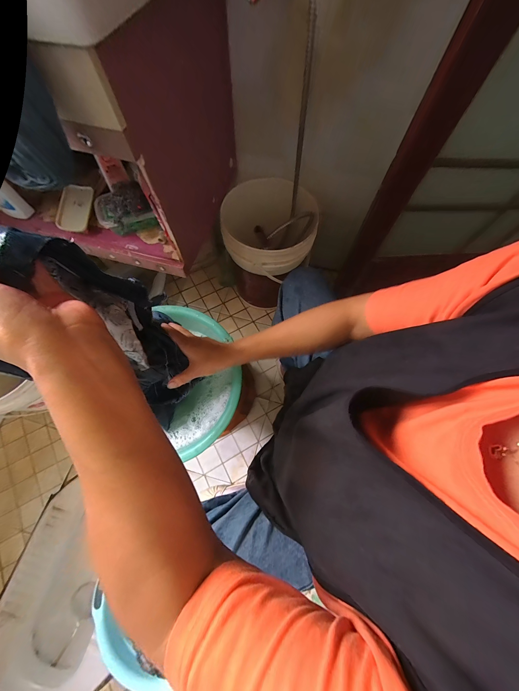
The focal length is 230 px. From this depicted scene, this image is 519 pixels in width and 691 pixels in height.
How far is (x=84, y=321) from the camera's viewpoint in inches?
6.51

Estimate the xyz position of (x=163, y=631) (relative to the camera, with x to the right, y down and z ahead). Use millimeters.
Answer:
(-61, 182, 147)

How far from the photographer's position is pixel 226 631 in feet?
0.457

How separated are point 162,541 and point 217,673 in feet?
0.237

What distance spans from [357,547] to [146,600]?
14.1 cm

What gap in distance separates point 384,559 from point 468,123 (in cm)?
76.1

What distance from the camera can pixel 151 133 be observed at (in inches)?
26.78

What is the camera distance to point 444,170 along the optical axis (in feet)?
1.586

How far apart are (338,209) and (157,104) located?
2.276 ft

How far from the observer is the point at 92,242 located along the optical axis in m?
0.606

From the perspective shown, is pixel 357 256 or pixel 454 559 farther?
pixel 357 256

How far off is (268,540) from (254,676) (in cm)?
29.7

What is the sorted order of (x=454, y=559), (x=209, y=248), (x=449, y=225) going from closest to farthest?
(x=454, y=559) < (x=449, y=225) < (x=209, y=248)

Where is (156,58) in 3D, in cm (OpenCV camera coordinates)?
(-23.4, -65.4, 52.9)

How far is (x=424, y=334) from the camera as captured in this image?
0.217 meters

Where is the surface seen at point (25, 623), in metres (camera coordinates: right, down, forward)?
(-0.703, 0.836, 0.699)

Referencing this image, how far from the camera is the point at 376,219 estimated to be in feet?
2.068

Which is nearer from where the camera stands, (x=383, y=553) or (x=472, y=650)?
(x=472, y=650)

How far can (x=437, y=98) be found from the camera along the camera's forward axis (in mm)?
398

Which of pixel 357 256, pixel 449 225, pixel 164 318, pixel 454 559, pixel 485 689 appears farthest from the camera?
pixel 357 256

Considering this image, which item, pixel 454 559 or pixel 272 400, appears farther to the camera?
pixel 272 400

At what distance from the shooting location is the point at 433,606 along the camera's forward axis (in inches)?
4.66

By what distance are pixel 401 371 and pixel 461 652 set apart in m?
0.165
